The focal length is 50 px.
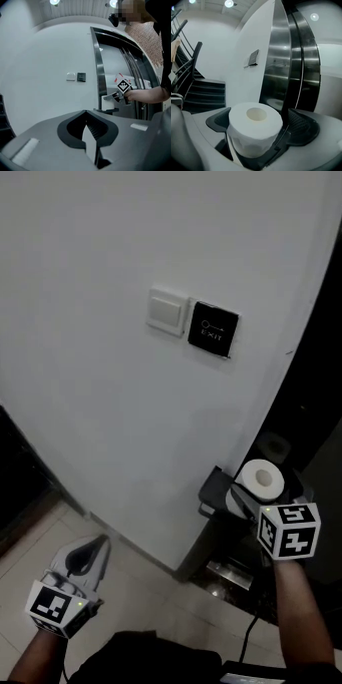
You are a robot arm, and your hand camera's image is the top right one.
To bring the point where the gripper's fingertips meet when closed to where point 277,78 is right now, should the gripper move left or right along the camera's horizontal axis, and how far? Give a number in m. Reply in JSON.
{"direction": "right", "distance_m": 0.053}

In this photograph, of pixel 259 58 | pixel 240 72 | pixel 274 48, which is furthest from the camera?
pixel 240 72

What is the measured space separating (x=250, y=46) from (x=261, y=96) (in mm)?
412

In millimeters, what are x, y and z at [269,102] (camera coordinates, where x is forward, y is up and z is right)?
(124, -44, 34)

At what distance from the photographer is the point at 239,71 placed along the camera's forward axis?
48.3cm

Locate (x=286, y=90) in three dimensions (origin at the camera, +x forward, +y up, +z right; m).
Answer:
(0.096, -0.012, 0.065)

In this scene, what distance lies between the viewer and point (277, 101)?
108 mm

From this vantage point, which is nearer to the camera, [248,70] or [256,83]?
[256,83]

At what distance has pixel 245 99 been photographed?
33.2 cm

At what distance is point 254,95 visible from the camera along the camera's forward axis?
25.1 centimetres

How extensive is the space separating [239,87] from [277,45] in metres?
0.406

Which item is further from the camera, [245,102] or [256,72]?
[245,102]

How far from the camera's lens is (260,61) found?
238 mm

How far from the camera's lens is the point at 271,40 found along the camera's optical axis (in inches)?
5.08

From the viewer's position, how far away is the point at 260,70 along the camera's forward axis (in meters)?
0.234

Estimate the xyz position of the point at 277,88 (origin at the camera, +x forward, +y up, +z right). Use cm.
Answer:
(11.1, -0.8, 4.8)

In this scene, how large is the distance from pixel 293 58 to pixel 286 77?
5.0 cm

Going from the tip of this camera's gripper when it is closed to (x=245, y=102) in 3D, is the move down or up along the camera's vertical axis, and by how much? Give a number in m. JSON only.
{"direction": "down", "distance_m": 0.062}

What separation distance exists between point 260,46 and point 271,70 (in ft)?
0.746

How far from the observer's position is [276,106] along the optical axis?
0.109 metres

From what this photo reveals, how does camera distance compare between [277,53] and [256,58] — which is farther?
[256,58]

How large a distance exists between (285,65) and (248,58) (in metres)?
0.302

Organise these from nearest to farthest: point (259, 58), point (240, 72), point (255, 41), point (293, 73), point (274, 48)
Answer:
point (293, 73), point (274, 48), point (259, 58), point (255, 41), point (240, 72)

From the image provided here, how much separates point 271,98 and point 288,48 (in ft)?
0.425

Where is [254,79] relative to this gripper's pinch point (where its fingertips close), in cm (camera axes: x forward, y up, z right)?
(16.2, 8.2, -1.0)

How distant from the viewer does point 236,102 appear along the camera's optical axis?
1.562 feet

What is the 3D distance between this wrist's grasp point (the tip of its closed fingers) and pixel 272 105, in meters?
0.044
